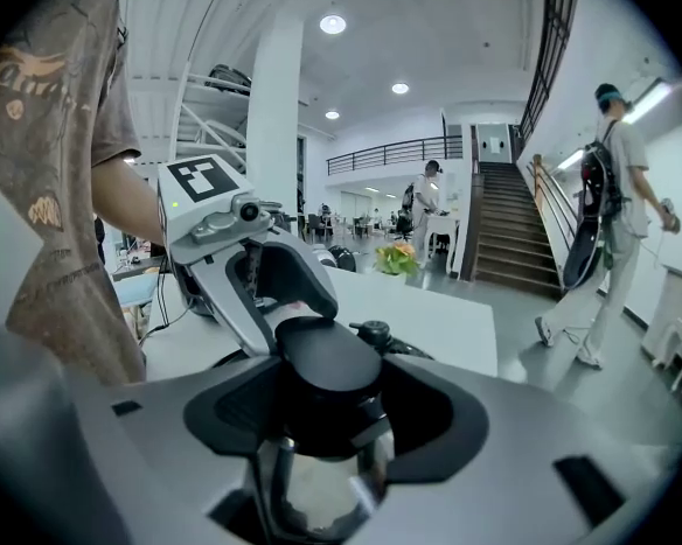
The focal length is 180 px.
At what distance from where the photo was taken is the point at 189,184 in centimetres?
11.2

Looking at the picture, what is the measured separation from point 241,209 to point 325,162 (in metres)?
8.150

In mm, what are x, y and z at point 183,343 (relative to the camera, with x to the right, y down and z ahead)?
(-287, 134, 243)

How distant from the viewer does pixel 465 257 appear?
6.307 ft

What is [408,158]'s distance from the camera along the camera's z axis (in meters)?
5.455

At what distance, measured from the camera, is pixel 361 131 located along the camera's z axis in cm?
600.7

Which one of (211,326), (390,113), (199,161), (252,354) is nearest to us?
(252,354)

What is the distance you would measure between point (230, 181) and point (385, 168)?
23.613ft

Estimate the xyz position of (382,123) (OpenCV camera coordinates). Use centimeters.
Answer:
(167.7, -577.8, 548.9)

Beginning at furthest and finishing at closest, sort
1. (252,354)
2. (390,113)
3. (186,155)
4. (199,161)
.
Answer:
1. (390,113)
2. (186,155)
3. (199,161)
4. (252,354)

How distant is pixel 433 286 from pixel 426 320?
1.746 m

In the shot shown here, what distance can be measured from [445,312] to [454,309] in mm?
32

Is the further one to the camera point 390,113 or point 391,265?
point 390,113

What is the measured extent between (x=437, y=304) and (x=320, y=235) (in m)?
5.539

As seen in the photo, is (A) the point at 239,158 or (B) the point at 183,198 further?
(A) the point at 239,158

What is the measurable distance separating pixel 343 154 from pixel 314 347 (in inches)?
330.58

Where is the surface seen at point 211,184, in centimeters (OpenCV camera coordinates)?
(-11.7, -8.0, 12.6)

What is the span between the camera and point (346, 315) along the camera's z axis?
378 mm

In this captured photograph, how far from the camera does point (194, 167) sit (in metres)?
0.121

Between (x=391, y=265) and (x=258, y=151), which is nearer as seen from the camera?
(x=391, y=265)

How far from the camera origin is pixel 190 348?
9.33 inches

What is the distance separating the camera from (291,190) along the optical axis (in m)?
1.002

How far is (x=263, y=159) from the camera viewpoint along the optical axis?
0.837 metres
